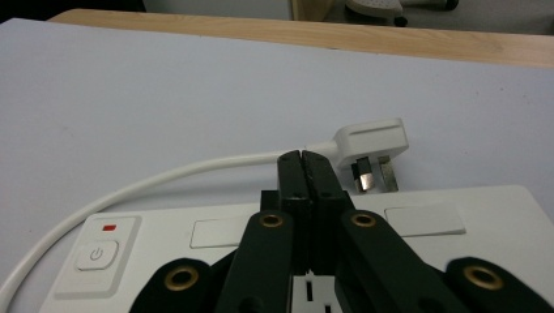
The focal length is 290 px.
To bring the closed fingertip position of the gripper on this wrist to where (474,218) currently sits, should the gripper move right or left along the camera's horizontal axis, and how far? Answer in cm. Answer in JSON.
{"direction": "right", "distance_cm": 7.4}

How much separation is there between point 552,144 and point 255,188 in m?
0.18

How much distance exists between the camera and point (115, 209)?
0.586 ft

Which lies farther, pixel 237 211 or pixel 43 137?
pixel 43 137

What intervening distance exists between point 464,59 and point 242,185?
0.24m

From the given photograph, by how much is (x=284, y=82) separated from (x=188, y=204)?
0.435ft

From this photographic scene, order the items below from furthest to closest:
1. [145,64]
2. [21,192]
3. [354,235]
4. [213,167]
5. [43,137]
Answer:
[145,64] → [43,137] → [21,192] → [213,167] → [354,235]

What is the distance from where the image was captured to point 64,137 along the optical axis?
0.781ft

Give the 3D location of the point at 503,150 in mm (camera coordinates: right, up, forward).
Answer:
(135, 3, 168)

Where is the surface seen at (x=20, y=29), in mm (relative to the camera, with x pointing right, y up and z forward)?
(-404, 201, 446)

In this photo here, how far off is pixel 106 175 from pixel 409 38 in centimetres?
31.7

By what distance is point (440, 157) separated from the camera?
17.1 cm

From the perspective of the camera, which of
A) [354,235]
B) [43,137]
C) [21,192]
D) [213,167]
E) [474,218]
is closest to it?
[354,235]

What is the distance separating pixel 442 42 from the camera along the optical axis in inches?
11.44

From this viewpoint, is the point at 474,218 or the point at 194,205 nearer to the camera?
the point at 474,218

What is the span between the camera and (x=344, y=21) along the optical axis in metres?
1.62

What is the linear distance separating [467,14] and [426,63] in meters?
1.73

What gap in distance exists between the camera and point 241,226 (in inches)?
5.11

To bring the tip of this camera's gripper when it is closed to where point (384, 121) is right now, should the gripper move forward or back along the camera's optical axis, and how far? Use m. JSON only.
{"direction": "forward", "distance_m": 0.034}

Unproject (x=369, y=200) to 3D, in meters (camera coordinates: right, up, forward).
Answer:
(0.042, -0.020, 0.130)

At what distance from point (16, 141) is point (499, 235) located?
344 millimetres

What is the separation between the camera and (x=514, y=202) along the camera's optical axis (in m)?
0.12

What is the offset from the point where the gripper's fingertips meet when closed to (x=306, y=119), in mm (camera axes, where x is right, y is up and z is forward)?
(13, 34, 99)

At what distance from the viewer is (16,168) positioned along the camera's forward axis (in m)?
0.22

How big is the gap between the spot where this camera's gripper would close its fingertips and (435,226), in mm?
61

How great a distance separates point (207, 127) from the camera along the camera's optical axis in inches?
8.70

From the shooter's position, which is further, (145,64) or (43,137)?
(145,64)
